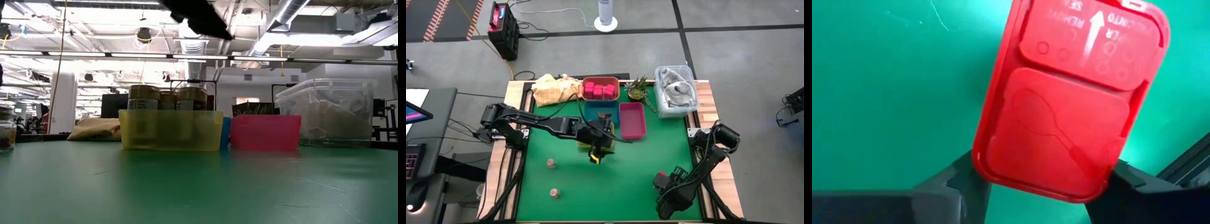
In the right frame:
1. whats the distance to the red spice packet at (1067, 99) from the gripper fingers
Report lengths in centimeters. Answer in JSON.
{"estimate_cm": 5.3}
